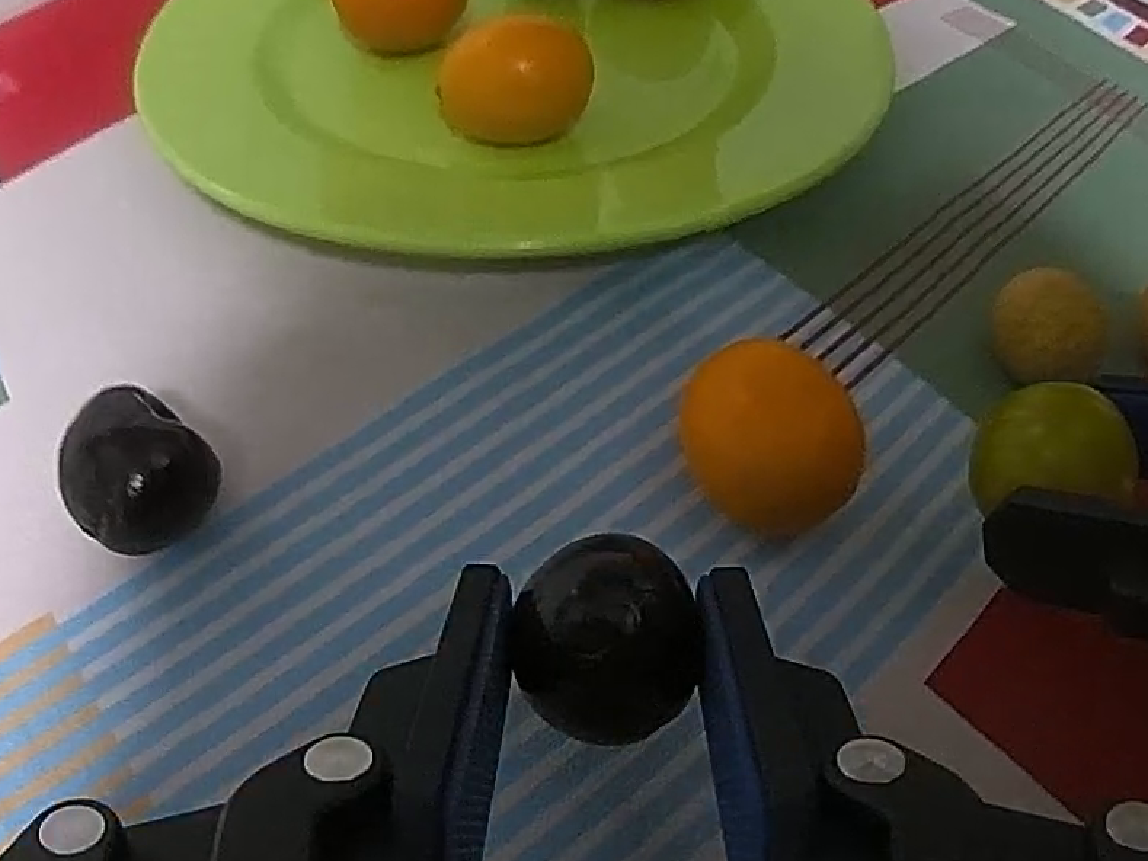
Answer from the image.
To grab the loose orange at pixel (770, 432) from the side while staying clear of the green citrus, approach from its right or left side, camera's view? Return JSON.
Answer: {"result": "left"}
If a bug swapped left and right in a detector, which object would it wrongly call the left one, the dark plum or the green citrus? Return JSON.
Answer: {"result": "the green citrus"}
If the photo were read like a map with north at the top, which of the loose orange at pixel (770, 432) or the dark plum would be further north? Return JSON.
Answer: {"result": "the loose orange"}
